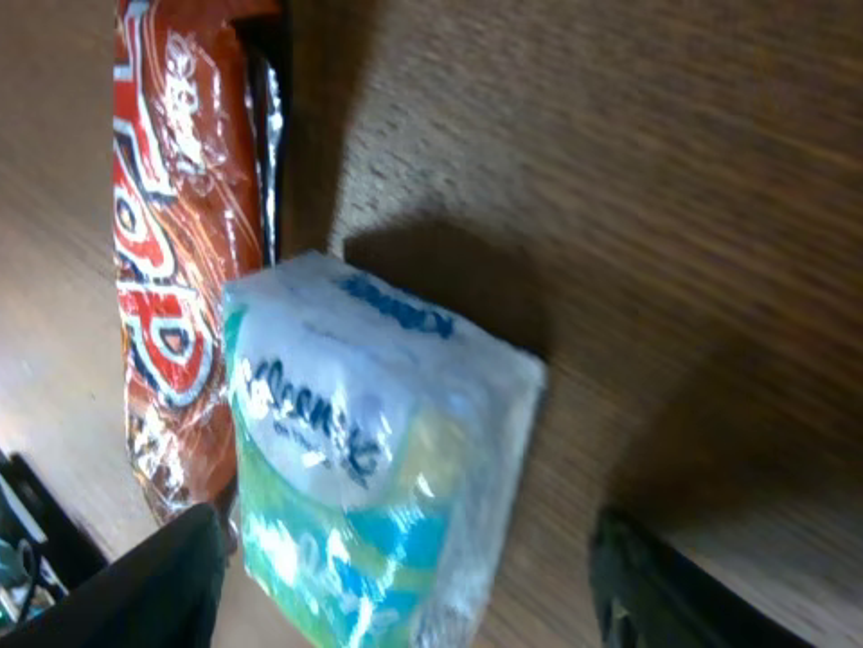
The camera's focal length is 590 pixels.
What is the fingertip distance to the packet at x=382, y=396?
The fingertips are 0.027 m from the packet at x=382, y=396.
